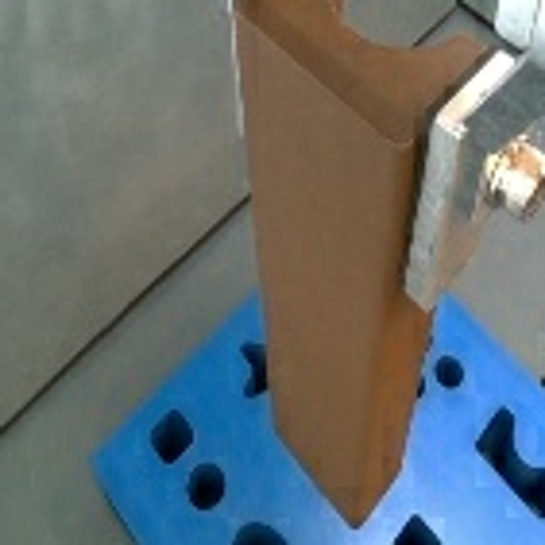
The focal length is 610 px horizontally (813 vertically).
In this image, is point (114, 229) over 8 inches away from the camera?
Yes
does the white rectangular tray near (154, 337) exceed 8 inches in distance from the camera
White rectangular tray not visible
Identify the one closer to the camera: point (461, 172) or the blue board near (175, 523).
Point (461, 172)
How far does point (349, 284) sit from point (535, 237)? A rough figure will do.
Approximately 16 inches
